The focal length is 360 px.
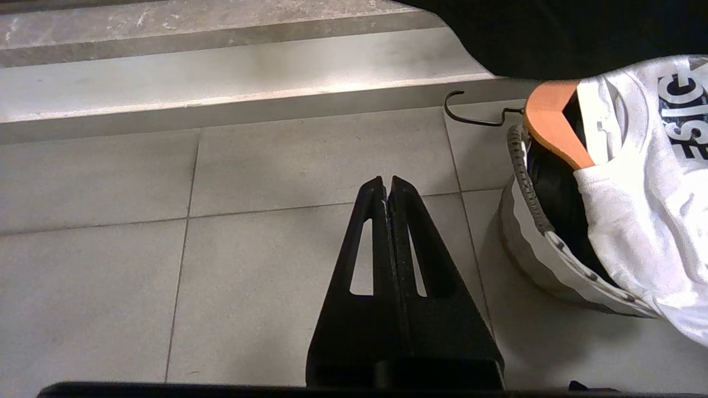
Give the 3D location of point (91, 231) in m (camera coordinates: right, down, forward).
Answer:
(-0.565, 0.063, 0.764)

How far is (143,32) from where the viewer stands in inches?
24.67

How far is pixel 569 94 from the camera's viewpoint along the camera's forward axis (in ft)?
1.457

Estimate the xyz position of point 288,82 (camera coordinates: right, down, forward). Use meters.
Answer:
(-0.145, -0.258, 0.778)

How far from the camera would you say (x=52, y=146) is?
33.88 inches

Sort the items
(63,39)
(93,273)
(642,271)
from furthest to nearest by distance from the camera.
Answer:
(93,273) > (63,39) > (642,271)

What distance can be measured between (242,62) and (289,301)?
0.479 m

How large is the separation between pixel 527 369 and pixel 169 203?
77.8 cm

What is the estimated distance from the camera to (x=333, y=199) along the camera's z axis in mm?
776

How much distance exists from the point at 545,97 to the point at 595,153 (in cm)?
9.6

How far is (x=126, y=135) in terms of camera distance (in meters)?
0.867

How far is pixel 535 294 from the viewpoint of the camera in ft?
2.197

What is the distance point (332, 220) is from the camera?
0.755 m

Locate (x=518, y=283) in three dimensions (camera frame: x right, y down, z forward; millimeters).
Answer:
(306, 155, 680)

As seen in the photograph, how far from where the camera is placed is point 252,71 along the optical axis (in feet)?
2.426

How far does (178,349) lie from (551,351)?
66.9 cm

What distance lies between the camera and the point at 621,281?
37.4 cm

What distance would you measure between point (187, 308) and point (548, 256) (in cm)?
62.6

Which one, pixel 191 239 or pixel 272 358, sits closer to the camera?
pixel 272 358

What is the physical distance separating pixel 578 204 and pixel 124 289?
795 millimetres

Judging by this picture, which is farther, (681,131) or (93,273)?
(93,273)

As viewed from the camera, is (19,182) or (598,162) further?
(19,182)

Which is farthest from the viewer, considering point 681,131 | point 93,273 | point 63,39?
point 93,273
